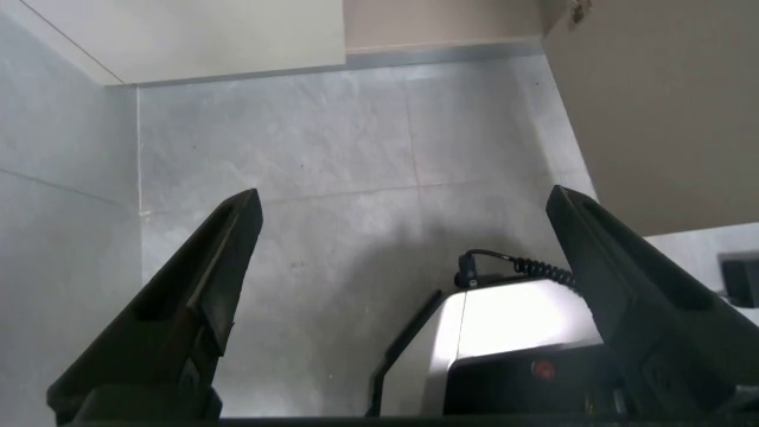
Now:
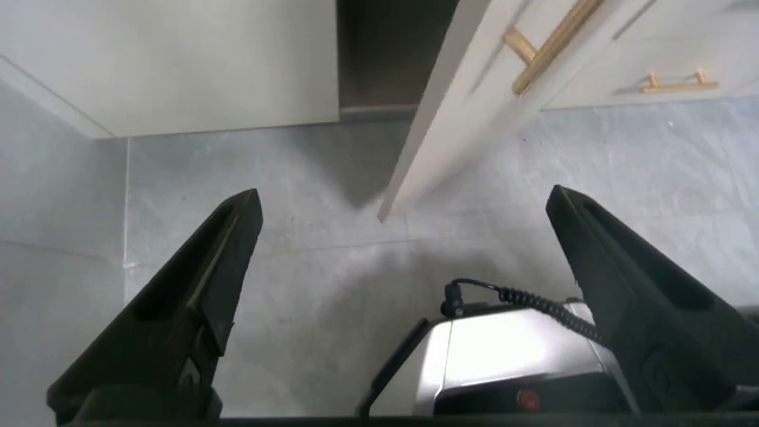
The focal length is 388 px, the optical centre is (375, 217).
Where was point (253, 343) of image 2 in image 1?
[267, 286]
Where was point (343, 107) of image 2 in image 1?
[349, 49]
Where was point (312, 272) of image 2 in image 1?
[323, 218]
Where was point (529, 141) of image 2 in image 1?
[542, 84]
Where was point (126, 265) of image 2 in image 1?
[142, 212]
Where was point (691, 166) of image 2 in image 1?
hidden
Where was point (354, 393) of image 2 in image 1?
[365, 333]
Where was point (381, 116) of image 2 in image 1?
[388, 57]
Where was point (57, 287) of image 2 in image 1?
[77, 227]
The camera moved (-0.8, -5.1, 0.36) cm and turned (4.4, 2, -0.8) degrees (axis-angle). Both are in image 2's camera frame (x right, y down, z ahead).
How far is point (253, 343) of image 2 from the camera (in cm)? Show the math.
Same point in image 1: (267, 286)
Lens distortion: small
Without the rotation = (267, 286) rotated by (-4.4, -2, 0.8) degrees = (249, 316)
Parallax in y = 316 - 343 = -27 px
Pixels from centre = 316 - 217 = 99 px
Depth = (focal length · move down - pixels from centre · move ahead) / parallax = (388 · (-5.1) - 99 · 0.36) / (-27) = (-1978.8 - 35.64) / (-27) = -2014.44 / (-27) = 74.6 cm
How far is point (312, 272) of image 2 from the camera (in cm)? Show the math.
Same point in image 1: (323, 218)
Lens distortion: small
Without the rotation = (323, 218) rotated by (-4.4, -2, 0.8) degrees = (309, 247)
Parallax in y = 247 - 272 = -25 px
Pixels from centre = 247 - 217 = 30 px
Depth = (focal length · move down - pixels from centre · move ahead) / parallax = (388 · (-5.1) - 30 · 0.36) / (-25) = (-1978.8 - 10.8) / (-25) = -1989.6 / (-25) = 79.6 cm
